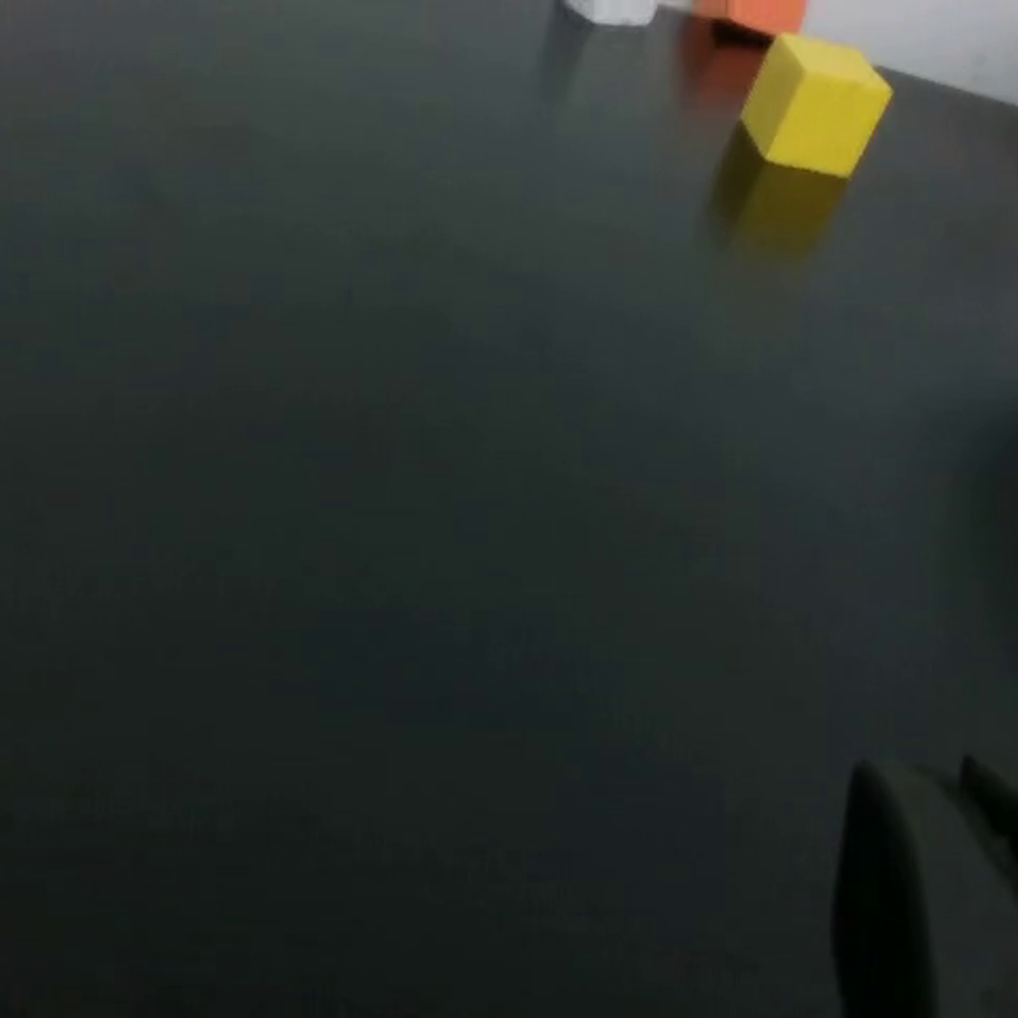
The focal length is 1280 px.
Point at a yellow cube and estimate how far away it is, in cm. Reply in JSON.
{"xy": [819, 96], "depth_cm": 46.5}
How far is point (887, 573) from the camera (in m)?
0.302
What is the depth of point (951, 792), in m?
0.101
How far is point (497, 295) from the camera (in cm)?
36.1
